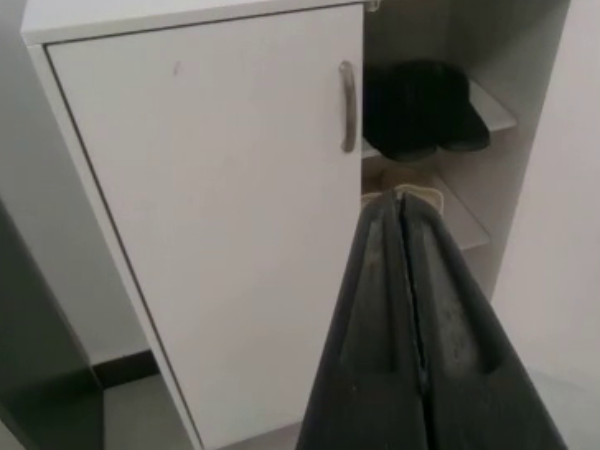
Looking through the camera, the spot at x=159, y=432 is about 105 centimeters away.
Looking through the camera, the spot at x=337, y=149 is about 55 centimeters away.
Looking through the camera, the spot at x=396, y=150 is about 64 centimeters away.
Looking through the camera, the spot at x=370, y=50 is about 81 centimeters away.
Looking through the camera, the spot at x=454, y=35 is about 82 centimeters away.
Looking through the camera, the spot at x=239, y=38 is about 45 centimeters away.
